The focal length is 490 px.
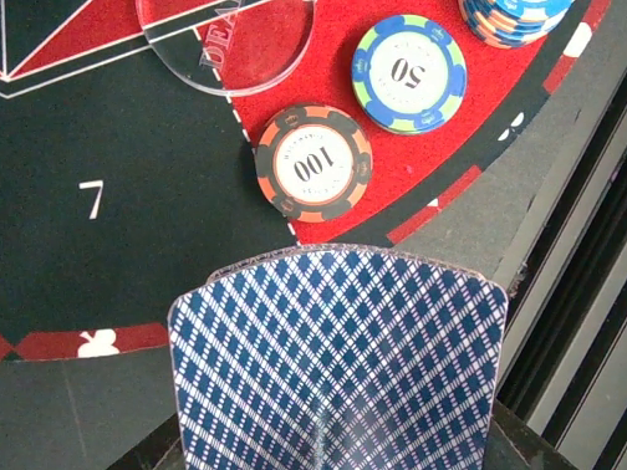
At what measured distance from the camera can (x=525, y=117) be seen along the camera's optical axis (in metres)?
0.19

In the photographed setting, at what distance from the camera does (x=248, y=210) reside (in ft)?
0.60

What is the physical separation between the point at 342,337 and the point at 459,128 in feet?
0.44

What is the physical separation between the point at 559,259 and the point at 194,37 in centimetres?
16.5

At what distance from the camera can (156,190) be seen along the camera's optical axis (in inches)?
7.11

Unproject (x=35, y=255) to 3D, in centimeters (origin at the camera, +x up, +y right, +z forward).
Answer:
(-0.8, -9.9, 17.9)

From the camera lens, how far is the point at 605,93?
191 mm

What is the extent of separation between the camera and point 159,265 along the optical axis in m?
0.18

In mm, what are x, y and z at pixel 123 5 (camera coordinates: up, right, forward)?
(80, -66, 176)

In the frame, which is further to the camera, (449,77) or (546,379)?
(546,379)

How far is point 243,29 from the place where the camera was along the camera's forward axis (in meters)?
0.18

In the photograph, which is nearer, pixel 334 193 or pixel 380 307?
pixel 380 307

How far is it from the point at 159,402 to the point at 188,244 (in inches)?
2.44

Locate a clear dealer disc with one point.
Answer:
(228, 20)

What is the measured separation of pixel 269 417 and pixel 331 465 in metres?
0.01

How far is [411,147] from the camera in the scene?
185mm

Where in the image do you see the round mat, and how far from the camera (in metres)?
(56,249), 0.180 metres

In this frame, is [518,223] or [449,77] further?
[518,223]

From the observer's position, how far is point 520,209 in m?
0.19

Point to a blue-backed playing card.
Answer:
(336,405)
